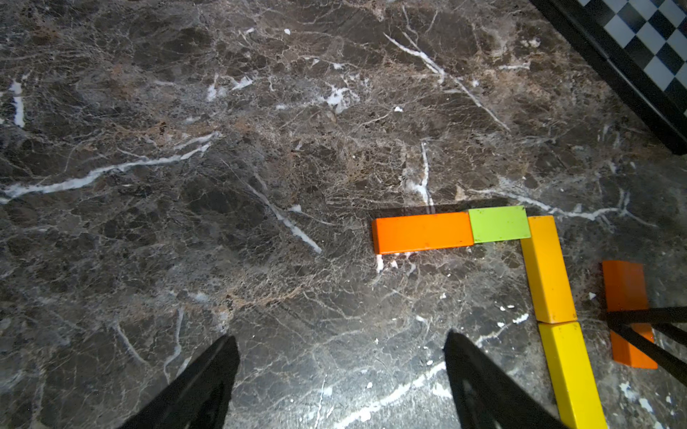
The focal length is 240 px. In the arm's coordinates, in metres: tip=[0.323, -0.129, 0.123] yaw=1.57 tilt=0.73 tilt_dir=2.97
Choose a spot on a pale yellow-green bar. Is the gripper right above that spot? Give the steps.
Pale yellow-green bar: at (580, 412)
Where the gripper would land: (317, 306)
Gap right in the image ~ 0.221 m
Gap up in the image ~ -0.080 m
Image right, in the arm's axes = (cos(yaw), sin(yaw)) = (cos(1.57), sin(1.57)) = (0.001, 1.000)
Image up, in the arm's axes = (-sin(yaw), cos(yaw)) = (-1.000, 0.001)
Move = gap right * image right + gap up * image up = 0.221 * (0.001, 1.000) + (-0.080) * (-1.000, 0.001) = (0.080, 0.221) m
New position = tip + move = (0.323, -0.129) + (0.080, 0.221) = (0.403, 0.092) m
Length of the move = sqrt(0.080**2 + 0.221**2) = 0.235 m
Lined up (within 0.02 m)? 0.235 >= 0.02, so no
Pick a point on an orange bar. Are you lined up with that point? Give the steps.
Orange bar: at (402, 234)
Where the gripper would land: (317, 306)
Gap right in the image ~ 0.071 m
Gap up in the image ~ 0.056 m
Image right, in the arm's axes = (cos(yaw), sin(yaw)) = (cos(1.57), sin(1.57)) = (0.001, 1.000)
Image up, in the arm's axes = (-sin(yaw), cos(yaw)) = (-1.000, 0.001)
Move = gap right * image right + gap up * image up = 0.071 * (0.001, 1.000) + 0.056 * (-1.000, 0.001) = (-0.056, 0.071) m
New position = tip + move = (0.323, -0.129) + (-0.056, 0.071) = (0.267, -0.058) m
Length of the move = sqrt((-0.056)**2 + 0.071**2) = 0.090 m
Lined up (within 0.02 m)? 0.090 >= 0.02, so no
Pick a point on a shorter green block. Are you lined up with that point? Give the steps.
Shorter green block: at (499, 224)
Where the gripper would land: (317, 306)
Gap right in the image ~ 0.167 m
Gap up in the image ~ 0.066 m
Image right, in the arm's axes = (cos(yaw), sin(yaw)) = (cos(1.57), sin(1.57)) = (0.001, 1.000)
Image up, in the arm's axes = (-sin(yaw), cos(yaw)) = (-1.000, 0.001)
Move = gap right * image right + gap up * image up = 0.167 * (0.001, 1.000) + 0.066 * (-1.000, 0.001) = (-0.066, 0.167) m
New position = tip + move = (0.323, -0.129) + (-0.066, 0.167) = (0.257, 0.038) m
Length of the move = sqrt((-0.066)**2 + 0.167**2) = 0.180 m
Lined up (within 0.02 m)? 0.180 >= 0.02, so no
